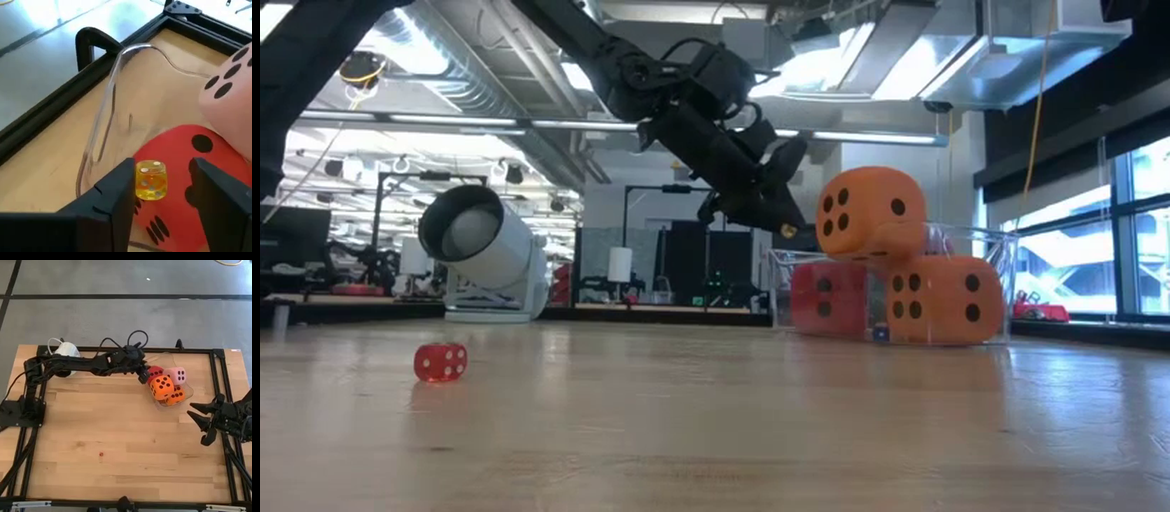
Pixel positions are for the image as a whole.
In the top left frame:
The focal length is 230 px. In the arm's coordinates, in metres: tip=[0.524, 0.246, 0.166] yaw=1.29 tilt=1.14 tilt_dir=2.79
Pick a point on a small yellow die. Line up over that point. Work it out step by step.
Small yellow die: at (151, 180)
Where the gripper would land: (158, 175)
Error right in the picture ~ -0.004 m
Error up in the picture ~ -0.001 m
Picture right, in the arm's axes = (cos(yaw), sin(yaw)) = (cos(1.29), sin(1.29)) = (0.277, 0.961)
Picture up, in the arm's axes = (-sin(yaw), cos(yaw)) = (-0.961, 0.277)
Move = error right * picture right + error up * picture up = -0.004 * (0.277, 0.961) + (-0.001) * (-0.961, 0.277) = (0.000, -0.004) m
New position = tip + move = (0.524, 0.246) + (0.000, -0.004) = (0.524, 0.242) m
Distance to move = sqrt(0.000**2 + (-0.004)**2) = 0.004 m
Lined up before moving (within 0.02 m)? 0.004 < 0.02, so yes
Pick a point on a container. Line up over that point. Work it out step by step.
Container: at (107, 120)
Where the gripper would land: (158, 175)
Error right in the picture ~ -0.037 m
Error up in the picture ~ 0.149 m
Picture right, in the arm's axes = (cos(yaw), sin(yaw)) = (cos(1.29), sin(1.29)) = (0.277, 0.961)
Picture up, in the arm's axes = (-sin(yaw), cos(yaw)) = (-0.961, 0.277)
Move = error right * picture right + error up * picture up = -0.037 * (0.277, 0.961) + 0.149 * (-0.961, 0.277) = (-0.153, 0.006) m
New position = tip + move = (0.524, 0.246) + (-0.153, 0.006) = (0.371, 0.252) m
Distance to move = sqrt((-0.153)**2 + 0.006**2) = 0.153 m
Lined up before moving (within 0.02 m)? 0.153 >= 0.02, so no
